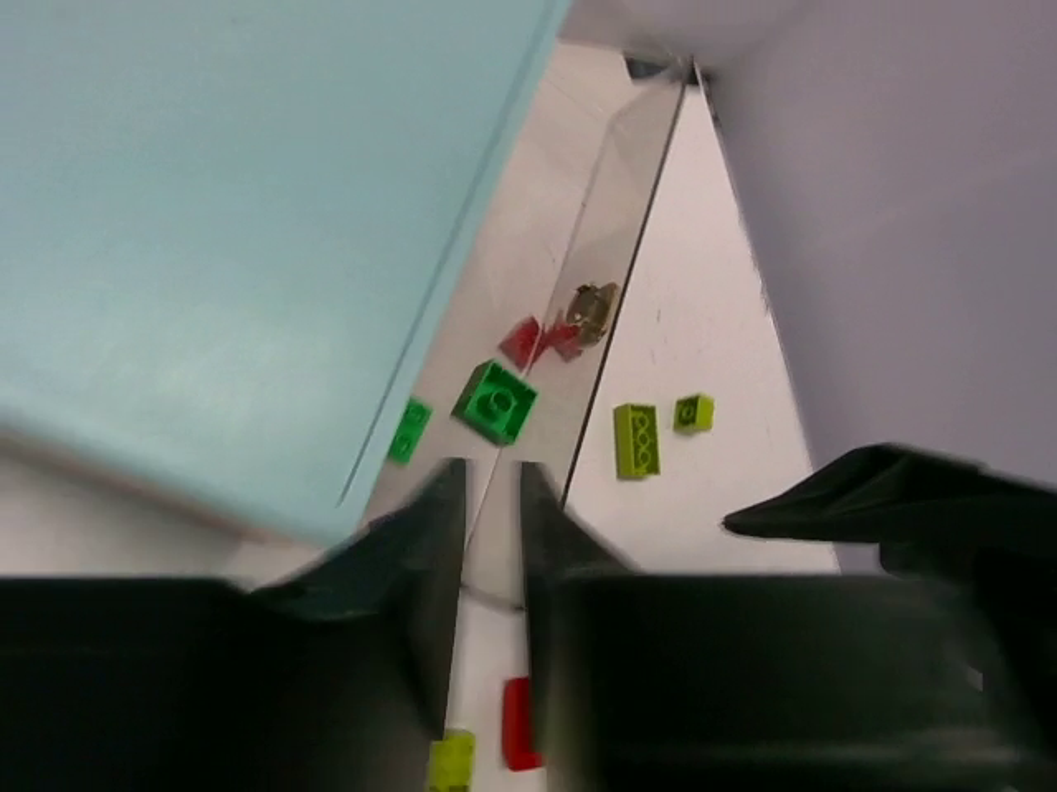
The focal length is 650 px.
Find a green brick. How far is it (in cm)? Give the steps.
Position in the image: (492, 405)
Edge pixels: (467, 384), (525, 422)
Apparent size = √((525 − 467)² + (422 − 384)²) = 69 px
Actual size ≈ 3.5 cm
Depth = focal length × actual size / apparent size = 650 × 3.5 / 69 = 33.0 cm
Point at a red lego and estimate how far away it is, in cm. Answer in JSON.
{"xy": [516, 738], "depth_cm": 47.4}
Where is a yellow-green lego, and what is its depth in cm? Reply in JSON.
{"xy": [696, 411], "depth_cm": 60.6}
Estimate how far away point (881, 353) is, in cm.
68.7
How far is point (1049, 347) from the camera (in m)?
0.567
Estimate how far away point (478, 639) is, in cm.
48.7
